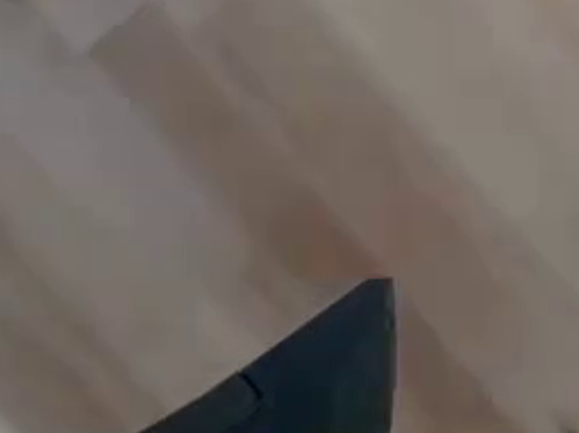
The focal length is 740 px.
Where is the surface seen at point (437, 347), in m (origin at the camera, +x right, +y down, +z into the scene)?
(0.070, 0.063, 0.346)

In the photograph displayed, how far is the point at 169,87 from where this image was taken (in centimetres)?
35.2

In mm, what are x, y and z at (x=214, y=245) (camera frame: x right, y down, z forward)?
(-31, 13, 353)

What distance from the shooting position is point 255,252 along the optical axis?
352 millimetres

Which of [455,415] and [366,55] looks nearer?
[366,55]

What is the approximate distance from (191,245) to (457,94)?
7.27 inches

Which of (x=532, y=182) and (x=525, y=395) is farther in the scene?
(x=525, y=395)

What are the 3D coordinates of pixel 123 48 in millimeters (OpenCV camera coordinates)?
(-71, -76, 354)

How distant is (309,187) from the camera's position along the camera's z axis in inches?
13.73

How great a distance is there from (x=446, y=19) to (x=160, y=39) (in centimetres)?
18.5

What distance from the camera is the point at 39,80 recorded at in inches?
14.05

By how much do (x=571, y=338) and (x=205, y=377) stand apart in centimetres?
17.2

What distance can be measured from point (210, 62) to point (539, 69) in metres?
0.188

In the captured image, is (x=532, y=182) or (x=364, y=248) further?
(x=364, y=248)

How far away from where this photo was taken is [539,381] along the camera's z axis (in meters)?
0.343

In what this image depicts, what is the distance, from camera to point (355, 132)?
34.6 cm

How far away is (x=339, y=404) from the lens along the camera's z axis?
0.251 feet

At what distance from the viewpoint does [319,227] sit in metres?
0.349

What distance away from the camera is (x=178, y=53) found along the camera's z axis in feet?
1.154

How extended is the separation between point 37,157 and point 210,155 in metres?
0.073

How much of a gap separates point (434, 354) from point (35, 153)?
0.201 meters
